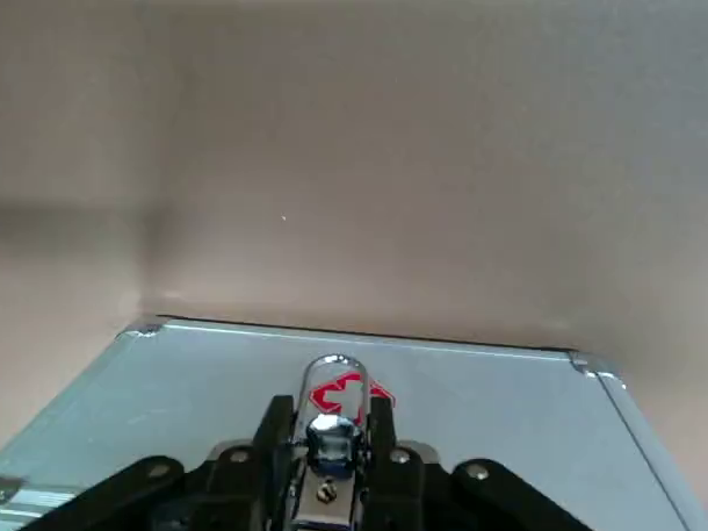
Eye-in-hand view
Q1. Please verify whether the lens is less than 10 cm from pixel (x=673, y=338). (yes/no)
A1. no

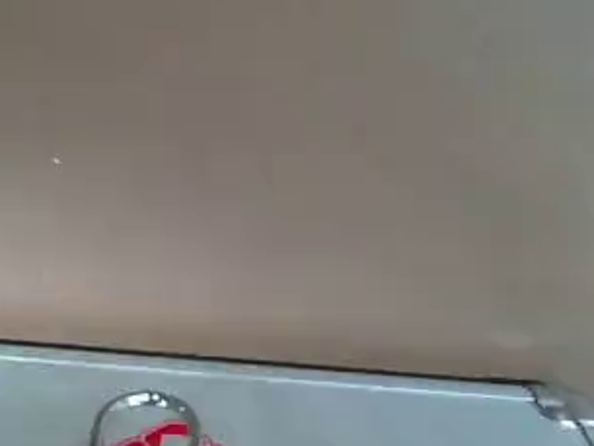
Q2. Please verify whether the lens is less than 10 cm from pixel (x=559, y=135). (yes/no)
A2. no

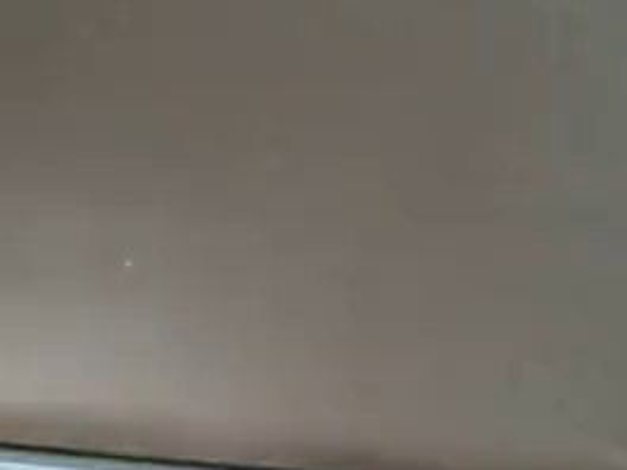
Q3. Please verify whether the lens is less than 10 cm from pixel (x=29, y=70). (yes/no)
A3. no

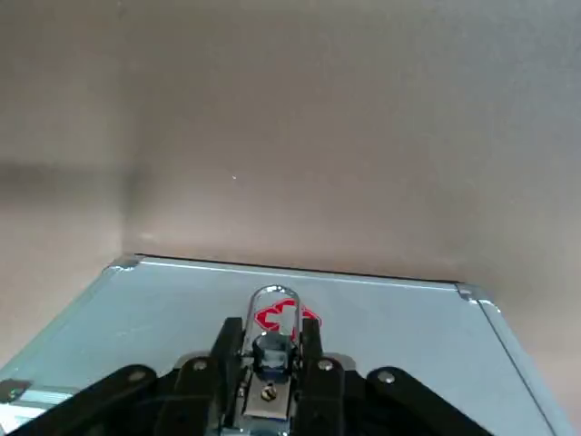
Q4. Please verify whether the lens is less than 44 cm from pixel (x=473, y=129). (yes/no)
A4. yes

